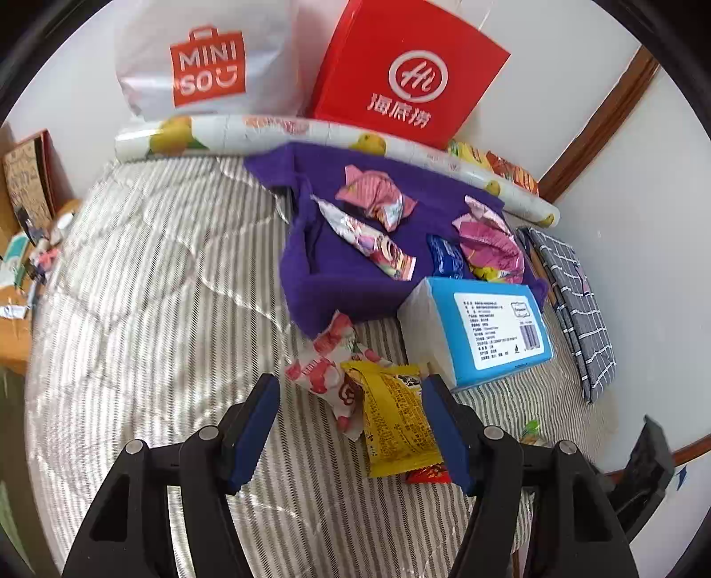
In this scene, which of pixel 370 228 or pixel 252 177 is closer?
pixel 370 228

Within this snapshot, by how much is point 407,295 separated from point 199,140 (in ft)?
0.944

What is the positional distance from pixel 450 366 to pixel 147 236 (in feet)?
0.934

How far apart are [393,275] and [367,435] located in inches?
5.81

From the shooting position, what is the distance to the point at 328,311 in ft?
0.682

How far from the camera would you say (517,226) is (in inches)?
18.77

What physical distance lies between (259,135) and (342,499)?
0.364 m

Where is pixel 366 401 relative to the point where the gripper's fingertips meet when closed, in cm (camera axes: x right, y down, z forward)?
(1.0, 2.4, 3.5)

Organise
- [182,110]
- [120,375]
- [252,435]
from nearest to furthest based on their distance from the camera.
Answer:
[252,435] < [120,375] < [182,110]

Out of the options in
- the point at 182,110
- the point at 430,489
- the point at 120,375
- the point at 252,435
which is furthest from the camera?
the point at 182,110

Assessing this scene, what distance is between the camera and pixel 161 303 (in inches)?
7.09

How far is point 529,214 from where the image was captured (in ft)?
1.569

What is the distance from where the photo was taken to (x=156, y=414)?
143mm

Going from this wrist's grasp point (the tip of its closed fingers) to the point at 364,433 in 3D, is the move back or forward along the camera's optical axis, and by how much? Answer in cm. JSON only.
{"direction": "forward", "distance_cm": 5.7}

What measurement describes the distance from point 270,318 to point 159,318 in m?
0.093

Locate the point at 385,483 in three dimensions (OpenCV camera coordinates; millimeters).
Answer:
(26, 132, 175)

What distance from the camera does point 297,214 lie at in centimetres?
22.8

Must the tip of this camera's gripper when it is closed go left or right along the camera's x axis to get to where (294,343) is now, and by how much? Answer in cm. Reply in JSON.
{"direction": "left", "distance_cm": 4.3}

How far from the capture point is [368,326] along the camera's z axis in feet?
0.774

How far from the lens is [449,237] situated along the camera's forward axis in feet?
1.100

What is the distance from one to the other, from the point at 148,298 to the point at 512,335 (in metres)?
0.311

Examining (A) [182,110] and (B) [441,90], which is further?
(B) [441,90]

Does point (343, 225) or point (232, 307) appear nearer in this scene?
point (232, 307)

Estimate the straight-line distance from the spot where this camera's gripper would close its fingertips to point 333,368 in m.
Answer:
0.053

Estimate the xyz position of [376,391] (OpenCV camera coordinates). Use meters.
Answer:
(0.016, 0.050, 0.160)

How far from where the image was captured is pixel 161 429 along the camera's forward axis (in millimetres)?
140

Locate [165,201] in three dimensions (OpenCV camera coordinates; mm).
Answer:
(-195, -113, 222)
